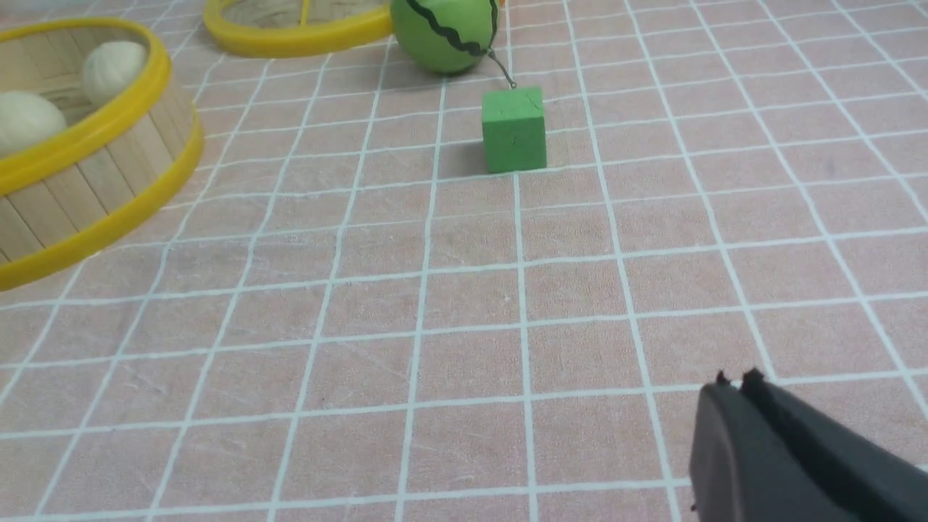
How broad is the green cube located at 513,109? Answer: Approximately 3.6 centimetres.
